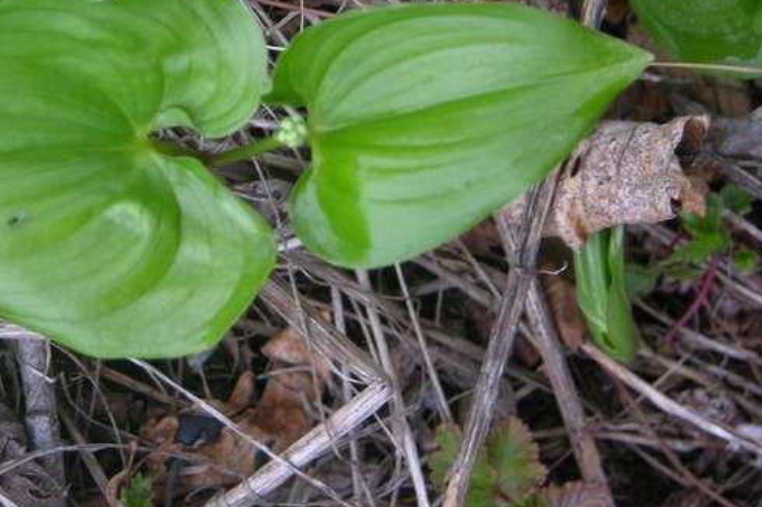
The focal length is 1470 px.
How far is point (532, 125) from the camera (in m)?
0.237
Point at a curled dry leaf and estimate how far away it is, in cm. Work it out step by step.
Position in the image: (629, 178)
Opposite edges: (552, 216), (708, 129)
Size in pixels = sqrt((708 - 552)^2 + (216 - 129)^2) = 179 px
True size ≈ 3.6 cm
Distance = focal length * true size / size in pixels = 1470 * 3.6 / 179 = 29.6 cm
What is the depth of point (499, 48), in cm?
23.7
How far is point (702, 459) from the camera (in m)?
0.352
